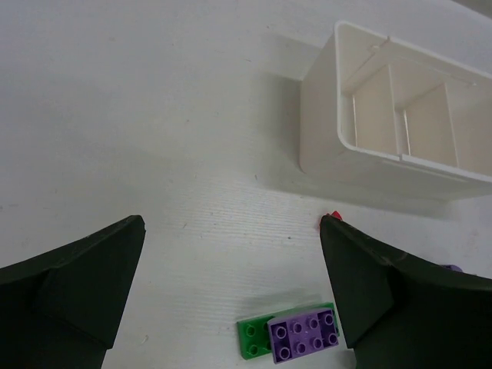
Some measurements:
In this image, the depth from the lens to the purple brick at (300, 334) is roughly twenty-five centimetres.
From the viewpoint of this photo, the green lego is twenty-seven centimetres away.
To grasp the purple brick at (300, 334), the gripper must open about three centimetres.
